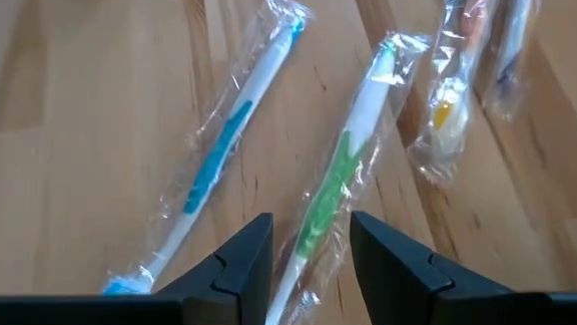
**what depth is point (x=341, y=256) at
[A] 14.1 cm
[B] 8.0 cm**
[A] 14.1 cm

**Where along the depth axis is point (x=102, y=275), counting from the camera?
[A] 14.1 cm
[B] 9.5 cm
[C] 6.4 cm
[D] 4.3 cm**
[A] 14.1 cm

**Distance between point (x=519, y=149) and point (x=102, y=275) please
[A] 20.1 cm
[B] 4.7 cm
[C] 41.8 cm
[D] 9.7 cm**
[A] 20.1 cm

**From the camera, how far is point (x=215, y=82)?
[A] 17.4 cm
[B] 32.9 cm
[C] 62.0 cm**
[A] 17.4 cm

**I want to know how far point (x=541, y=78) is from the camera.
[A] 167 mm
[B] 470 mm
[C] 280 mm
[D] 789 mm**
[A] 167 mm

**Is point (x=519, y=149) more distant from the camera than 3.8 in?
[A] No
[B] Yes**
[B] Yes

